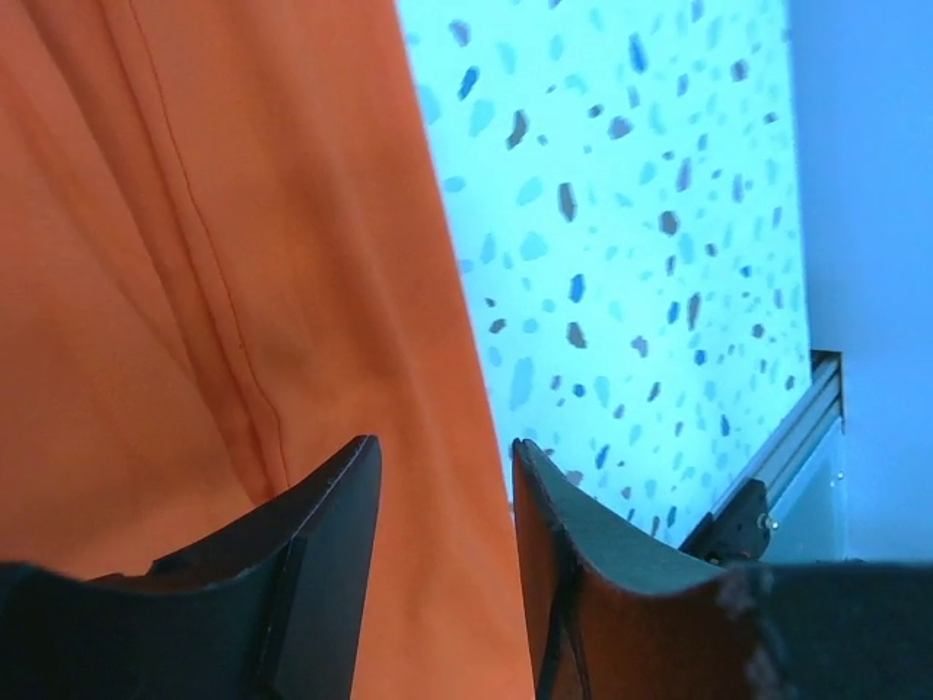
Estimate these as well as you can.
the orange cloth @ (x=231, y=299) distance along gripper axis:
0.057 meters.
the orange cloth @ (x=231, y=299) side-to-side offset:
0.072 meters left.
